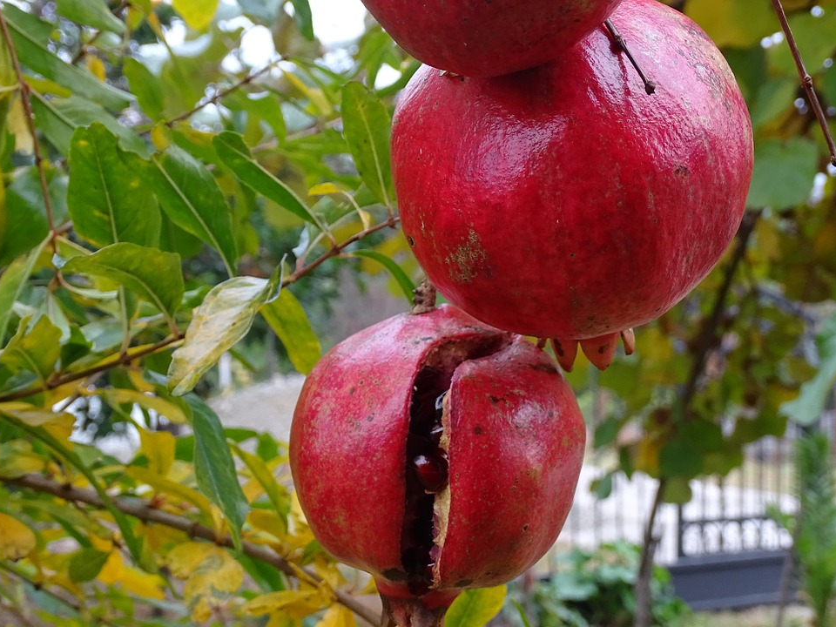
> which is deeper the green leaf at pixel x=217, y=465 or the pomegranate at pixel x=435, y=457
green leaf
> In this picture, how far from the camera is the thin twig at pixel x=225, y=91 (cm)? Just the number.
51.4
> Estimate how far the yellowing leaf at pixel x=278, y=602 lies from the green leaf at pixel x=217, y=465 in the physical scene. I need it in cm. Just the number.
5.2
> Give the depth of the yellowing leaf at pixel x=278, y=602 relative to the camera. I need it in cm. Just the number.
37.5
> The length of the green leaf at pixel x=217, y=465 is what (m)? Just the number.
0.048
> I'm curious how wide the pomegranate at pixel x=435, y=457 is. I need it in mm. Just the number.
77
